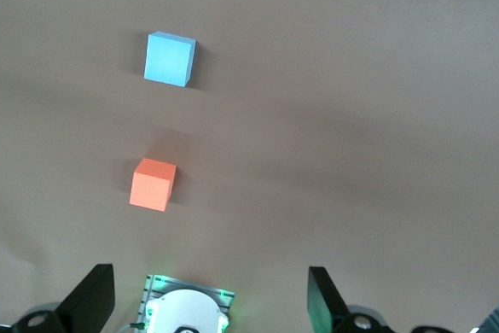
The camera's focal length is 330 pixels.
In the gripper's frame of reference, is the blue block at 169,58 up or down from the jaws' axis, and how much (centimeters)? up: 15.7 centimeters
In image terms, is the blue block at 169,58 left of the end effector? yes
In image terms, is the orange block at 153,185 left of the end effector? yes
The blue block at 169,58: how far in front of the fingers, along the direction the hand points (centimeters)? 31.8 centimeters
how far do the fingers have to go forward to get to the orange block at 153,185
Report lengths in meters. 0.384 meters
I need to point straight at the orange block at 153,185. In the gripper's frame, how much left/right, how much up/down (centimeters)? left: 12.2 centimeters; down: 3.9 centimeters
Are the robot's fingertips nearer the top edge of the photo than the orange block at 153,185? no
